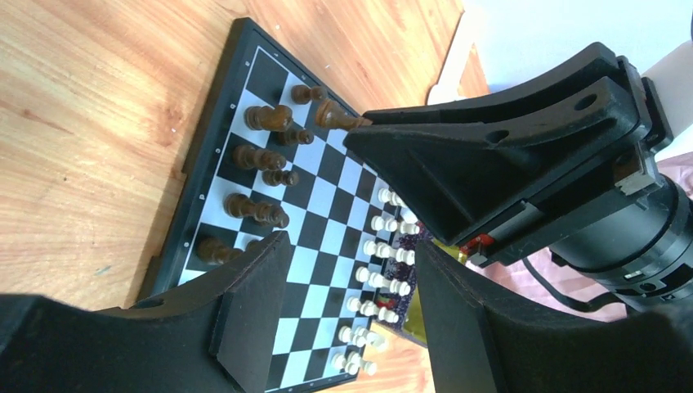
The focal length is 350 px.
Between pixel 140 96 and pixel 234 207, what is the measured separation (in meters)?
0.087

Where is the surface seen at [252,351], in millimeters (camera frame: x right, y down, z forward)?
(-28, 42, 97)

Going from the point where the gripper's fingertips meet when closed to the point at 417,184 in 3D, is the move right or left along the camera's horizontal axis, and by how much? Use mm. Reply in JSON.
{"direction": "right", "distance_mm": 34}

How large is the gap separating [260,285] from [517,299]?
70 mm

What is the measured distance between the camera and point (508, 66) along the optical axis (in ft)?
2.232

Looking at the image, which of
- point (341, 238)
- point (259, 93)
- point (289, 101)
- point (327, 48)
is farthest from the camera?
point (341, 238)

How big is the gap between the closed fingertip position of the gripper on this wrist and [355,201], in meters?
0.218

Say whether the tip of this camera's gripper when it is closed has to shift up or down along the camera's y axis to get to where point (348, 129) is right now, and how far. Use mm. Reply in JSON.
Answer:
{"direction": "up", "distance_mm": 58}

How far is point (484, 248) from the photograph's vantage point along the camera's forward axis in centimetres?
17.5

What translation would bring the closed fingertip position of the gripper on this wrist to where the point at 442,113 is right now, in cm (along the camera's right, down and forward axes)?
(4.6, -6.2, 2.8)

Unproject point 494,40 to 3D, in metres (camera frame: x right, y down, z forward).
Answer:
(0.255, -0.288, 0.632)

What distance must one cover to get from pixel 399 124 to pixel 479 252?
7.5 centimetres

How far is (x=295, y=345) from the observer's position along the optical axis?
0.321 metres

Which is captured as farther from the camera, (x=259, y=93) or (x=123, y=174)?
(x=259, y=93)

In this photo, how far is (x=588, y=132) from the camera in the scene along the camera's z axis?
0.123m

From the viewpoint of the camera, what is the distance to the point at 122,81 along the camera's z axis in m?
0.194

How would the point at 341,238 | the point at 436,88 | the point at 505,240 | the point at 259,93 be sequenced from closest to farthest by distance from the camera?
the point at 505,240
the point at 259,93
the point at 341,238
the point at 436,88

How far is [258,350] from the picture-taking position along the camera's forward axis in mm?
104

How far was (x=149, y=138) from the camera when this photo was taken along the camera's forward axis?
0.211m

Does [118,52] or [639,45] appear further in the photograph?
[639,45]

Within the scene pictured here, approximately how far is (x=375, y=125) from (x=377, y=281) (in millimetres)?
236

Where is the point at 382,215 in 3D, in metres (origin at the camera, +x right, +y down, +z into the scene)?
(0.035, 0.018, 0.415)

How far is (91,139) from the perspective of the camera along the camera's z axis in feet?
0.613

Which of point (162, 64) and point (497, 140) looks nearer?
point (497, 140)

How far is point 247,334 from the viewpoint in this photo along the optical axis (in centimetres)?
9.2

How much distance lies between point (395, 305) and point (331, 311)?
0.092 metres

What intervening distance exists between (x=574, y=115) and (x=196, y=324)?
133 mm
